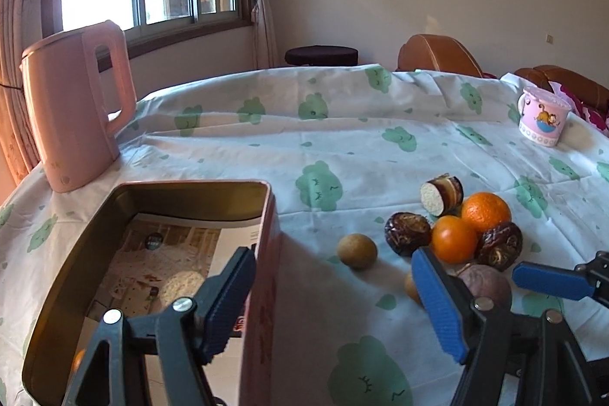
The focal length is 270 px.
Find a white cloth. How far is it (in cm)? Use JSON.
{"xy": [367, 131], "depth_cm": 35.2}
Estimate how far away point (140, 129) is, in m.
0.333
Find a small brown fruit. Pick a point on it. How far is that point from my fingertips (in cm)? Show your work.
Where the fingertips would meet: pixel (332, 251), depth: about 13.1 cm
Small brown fruit: pixel (358, 252), depth: about 17.0 cm
Forward = object depth - fingertip depth = 17.0 - 13.1 = 3.9 cm
Right of the fingertips: about 1.7 cm
Down from the fingertips: about 1.1 cm
Distance = sqrt(forward^2 + right^2 + down^2) = sqrt(3.9^2 + 1.7^2 + 1.1^2) = 4.4 cm
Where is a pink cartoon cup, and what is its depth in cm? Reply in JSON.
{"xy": [543, 112], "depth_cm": 33.1}
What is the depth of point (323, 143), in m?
0.323
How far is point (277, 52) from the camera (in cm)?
213.3
